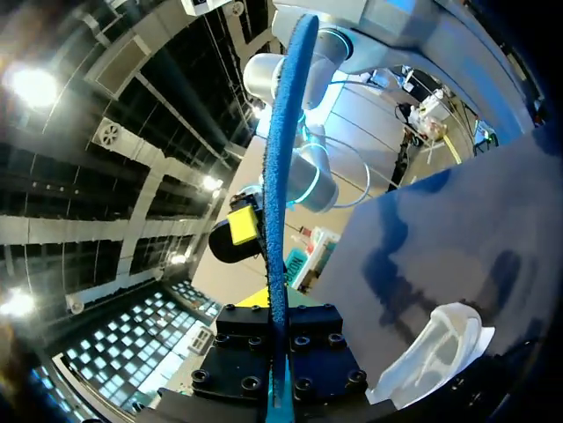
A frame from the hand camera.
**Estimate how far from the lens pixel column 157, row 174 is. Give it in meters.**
5.161 m

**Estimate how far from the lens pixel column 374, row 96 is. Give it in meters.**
2.131 m

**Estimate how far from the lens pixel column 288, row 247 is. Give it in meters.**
2.301 m

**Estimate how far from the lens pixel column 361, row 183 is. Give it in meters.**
2.134 m

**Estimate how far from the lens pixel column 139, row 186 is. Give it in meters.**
4.839 m

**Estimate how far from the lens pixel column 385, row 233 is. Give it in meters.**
0.543 m

